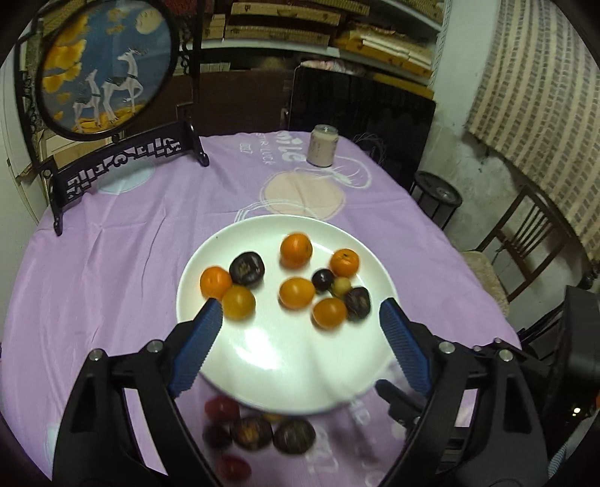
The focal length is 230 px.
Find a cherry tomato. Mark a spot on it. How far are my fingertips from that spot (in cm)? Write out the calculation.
Where the fingertips would meet: pixel (299, 298), depth ≈ 13.1 cm
Cherry tomato: pixel (296, 291), depth ≈ 24.7 cm
Ahead = object depth - fingertip depth = 24.7 - 13.1 = 11.6 cm
Right of the fingertips ≈ -0.3 cm
Down from the fingertips ≈ 2.4 cm
Total distance = √(ahead² + right² + down²) = √(11.6² + (-0.3)² + 2.4²) = 11.8 cm
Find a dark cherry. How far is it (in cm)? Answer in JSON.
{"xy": [221, 408], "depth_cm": 15.7}
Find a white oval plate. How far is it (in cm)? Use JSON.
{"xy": [272, 360], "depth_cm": 21.5}
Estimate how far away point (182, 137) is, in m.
0.453
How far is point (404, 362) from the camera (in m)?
0.080
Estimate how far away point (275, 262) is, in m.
0.304
